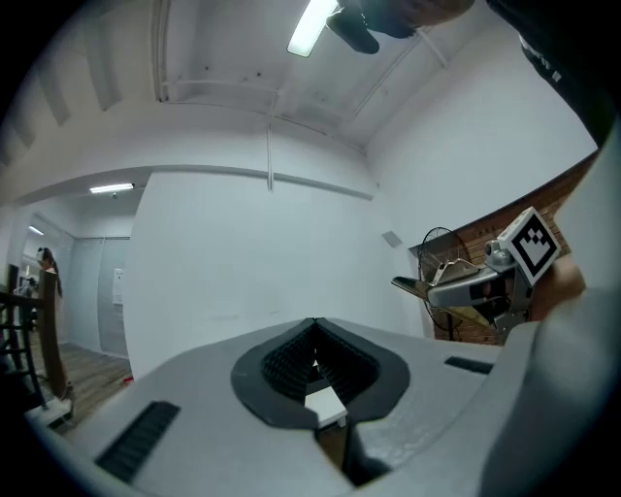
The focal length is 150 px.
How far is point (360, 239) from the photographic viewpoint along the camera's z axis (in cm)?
144.8

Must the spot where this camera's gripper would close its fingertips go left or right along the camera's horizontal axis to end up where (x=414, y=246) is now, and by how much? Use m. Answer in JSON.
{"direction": "right", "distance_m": 1.140}

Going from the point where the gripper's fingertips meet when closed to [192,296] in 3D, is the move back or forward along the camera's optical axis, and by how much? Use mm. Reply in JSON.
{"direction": "forward", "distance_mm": 613}

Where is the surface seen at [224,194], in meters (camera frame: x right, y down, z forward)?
(-0.670, -0.411, 1.010)

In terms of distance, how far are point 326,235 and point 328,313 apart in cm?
64.6

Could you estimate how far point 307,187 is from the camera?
1.378 m

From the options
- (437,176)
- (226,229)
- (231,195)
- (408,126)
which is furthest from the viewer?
(408,126)

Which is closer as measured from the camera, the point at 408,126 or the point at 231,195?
the point at 231,195

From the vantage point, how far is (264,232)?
3.455 ft

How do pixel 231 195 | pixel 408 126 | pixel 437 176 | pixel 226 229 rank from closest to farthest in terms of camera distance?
pixel 226 229 → pixel 231 195 → pixel 437 176 → pixel 408 126

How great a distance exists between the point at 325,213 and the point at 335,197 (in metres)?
0.274

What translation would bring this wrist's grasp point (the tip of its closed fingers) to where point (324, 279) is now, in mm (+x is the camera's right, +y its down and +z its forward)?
(99, 196, 1023)

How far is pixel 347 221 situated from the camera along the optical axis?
4.774 ft

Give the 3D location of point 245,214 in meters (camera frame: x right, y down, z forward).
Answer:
(-0.494, -0.251, 1.034)

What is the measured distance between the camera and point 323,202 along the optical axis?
1.402m

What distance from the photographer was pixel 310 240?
119.4 centimetres

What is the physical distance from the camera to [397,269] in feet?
5.129

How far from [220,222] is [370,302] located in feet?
4.572

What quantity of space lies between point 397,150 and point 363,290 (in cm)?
184.5

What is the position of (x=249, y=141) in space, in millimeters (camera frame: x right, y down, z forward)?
(-607, -1059, 1212)

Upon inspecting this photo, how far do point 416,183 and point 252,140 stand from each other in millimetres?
1842

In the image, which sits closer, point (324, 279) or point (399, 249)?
point (324, 279)

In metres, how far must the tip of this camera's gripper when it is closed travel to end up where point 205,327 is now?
0.963

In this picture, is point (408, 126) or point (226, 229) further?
point (408, 126)

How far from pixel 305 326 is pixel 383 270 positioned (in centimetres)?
157.2

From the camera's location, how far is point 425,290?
195 millimetres

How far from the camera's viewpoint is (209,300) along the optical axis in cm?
76.0
